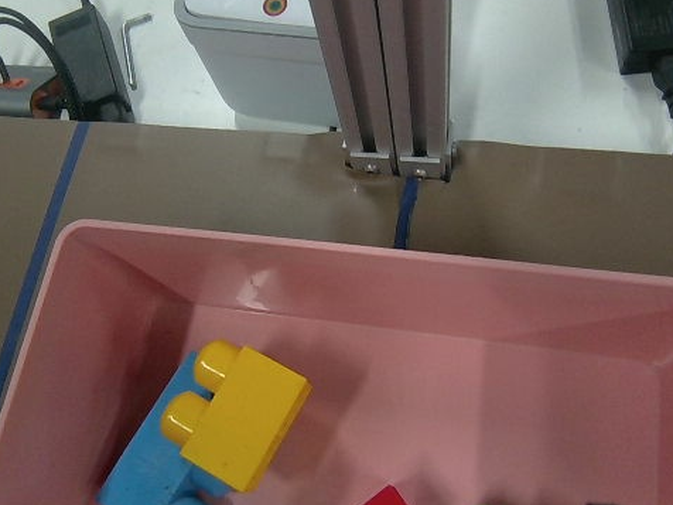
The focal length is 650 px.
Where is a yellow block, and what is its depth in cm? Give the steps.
Location: (231, 436)
Opposite edges: (201, 466), (264, 355)
Apparent span = sqrt((264 - 201)^2 + (466 - 355)^2) = 128 px
Physical span: about 6.1 cm
Distance = focal length * physical span / apparent span = 650 * 6.1 / 128 = 31.0 cm
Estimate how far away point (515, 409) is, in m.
0.362
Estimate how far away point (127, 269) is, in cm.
36.6
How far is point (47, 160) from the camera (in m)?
0.472
